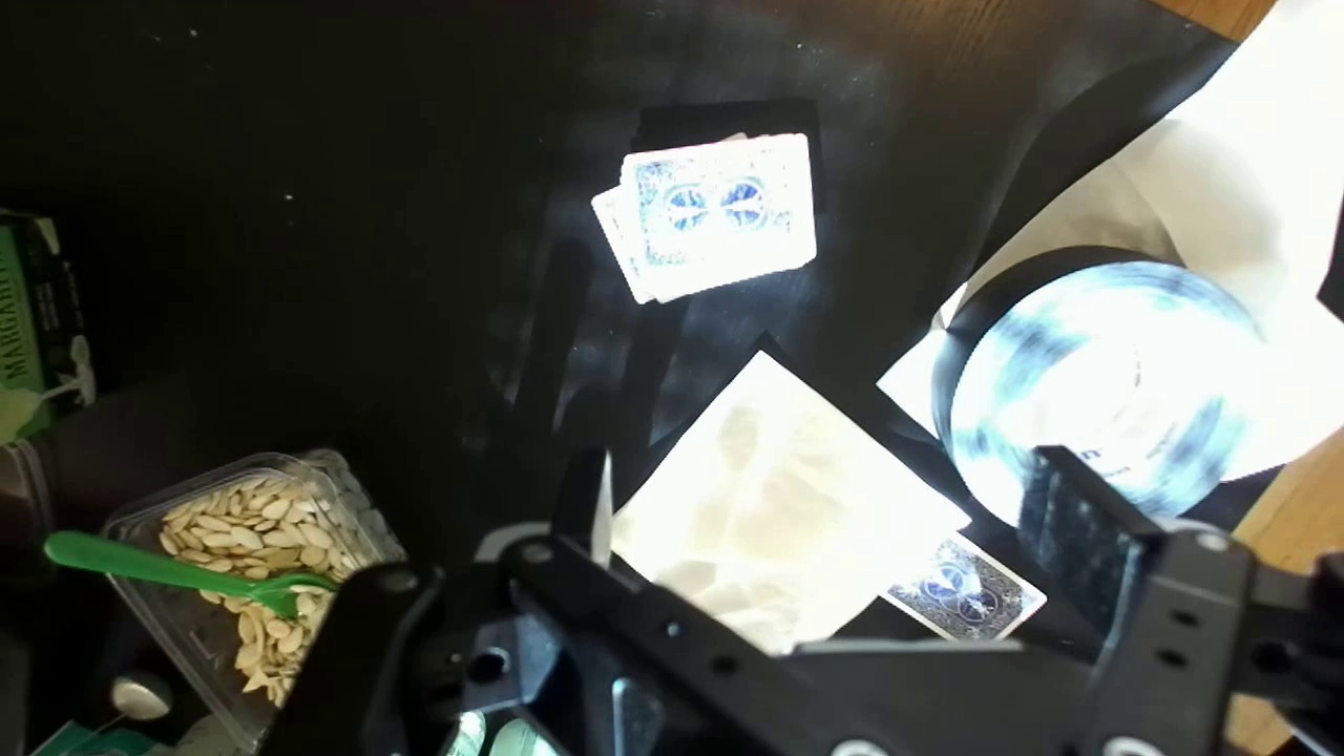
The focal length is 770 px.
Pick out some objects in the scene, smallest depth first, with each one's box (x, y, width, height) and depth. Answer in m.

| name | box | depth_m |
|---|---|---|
| large white paper | [879, 0, 465, 480] | 0.383 |
| blue playing card | [622, 134, 194, 166] | 0.415 |
| green plastic spoon | [44, 531, 293, 87] | 0.416 |
| green box | [0, 210, 97, 233] | 0.436 |
| large white paper | [612, 353, 357, 300] | 0.468 |
| clear plastic container | [103, 449, 301, 302] | 0.476 |
| blue playing card | [883, 533, 163, 106] | 0.484 |

